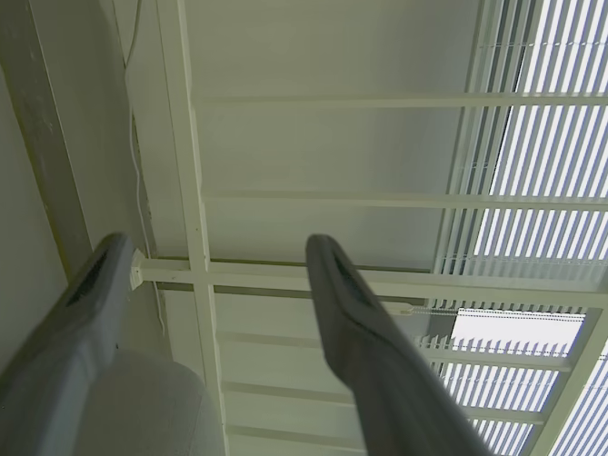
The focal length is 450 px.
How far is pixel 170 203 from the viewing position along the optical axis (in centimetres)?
106.9

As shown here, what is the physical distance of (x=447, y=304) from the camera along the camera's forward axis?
111.3cm

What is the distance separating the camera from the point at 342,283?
92 millimetres

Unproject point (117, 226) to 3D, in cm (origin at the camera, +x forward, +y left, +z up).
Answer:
(86.8, 38.3, 0.3)

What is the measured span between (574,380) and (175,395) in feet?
2.922

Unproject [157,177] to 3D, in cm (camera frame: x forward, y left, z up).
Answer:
(103.5, 35.2, 12.4)

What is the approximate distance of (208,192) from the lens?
0.870 meters

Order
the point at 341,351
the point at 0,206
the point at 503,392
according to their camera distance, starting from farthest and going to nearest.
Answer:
the point at 503,392 → the point at 0,206 → the point at 341,351

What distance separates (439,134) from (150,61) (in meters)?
0.633

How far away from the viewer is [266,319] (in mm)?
1271

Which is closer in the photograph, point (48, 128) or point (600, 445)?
point (48, 128)

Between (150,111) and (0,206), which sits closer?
(0,206)

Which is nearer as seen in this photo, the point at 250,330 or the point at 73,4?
the point at 73,4

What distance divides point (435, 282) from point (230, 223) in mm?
481

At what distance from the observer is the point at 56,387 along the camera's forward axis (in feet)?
0.211

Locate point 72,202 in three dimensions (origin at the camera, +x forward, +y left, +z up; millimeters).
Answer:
(706, 397, 46)

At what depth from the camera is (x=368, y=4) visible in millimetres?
892

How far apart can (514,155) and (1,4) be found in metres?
0.896

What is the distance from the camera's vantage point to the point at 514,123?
34.91 inches

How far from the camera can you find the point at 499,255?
1041mm

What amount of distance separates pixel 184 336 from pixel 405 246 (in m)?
0.674

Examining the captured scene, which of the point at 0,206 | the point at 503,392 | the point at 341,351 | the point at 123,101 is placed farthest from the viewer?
the point at 503,392

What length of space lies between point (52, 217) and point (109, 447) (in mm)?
404
